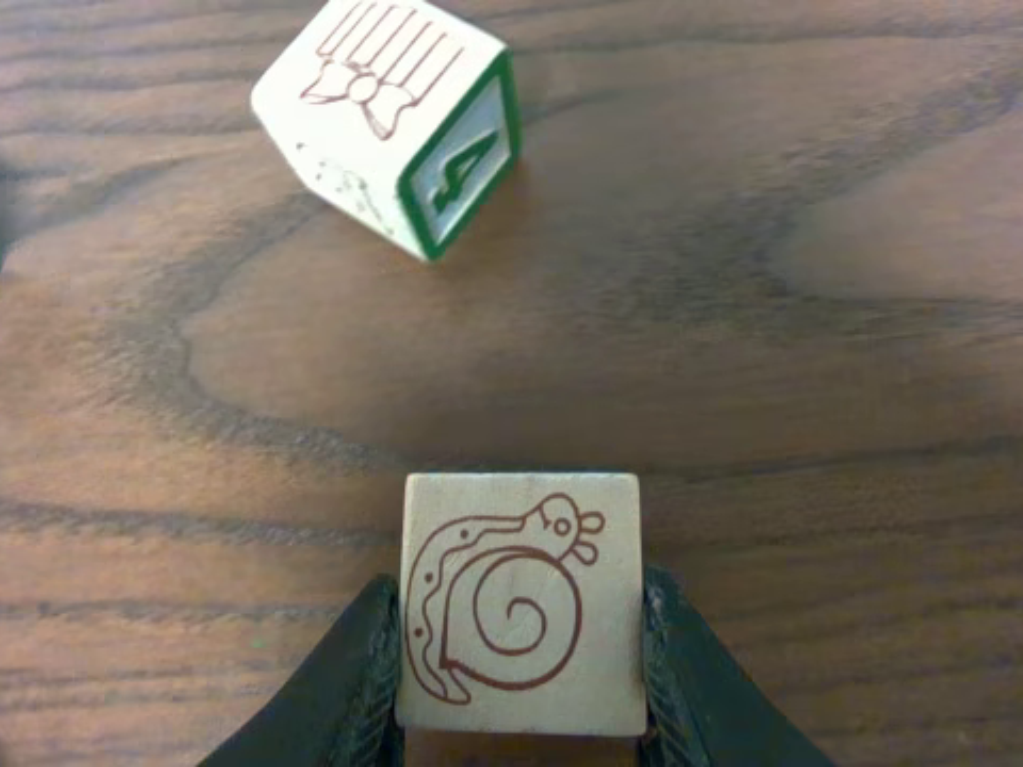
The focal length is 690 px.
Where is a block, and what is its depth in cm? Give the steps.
Pixel: (521, 557)
Opposite edges: (401, 605), (640, 605)
Size in pixels = 640 - 401 = 239 px
Actual size ≈ 2.9 cm
Depth = focal length * actual size / size in pixels = 690 * 2.9 / 239 = 8.4 cm
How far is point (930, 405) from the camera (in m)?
0.114
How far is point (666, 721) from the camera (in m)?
0.075
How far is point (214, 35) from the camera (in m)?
0.150
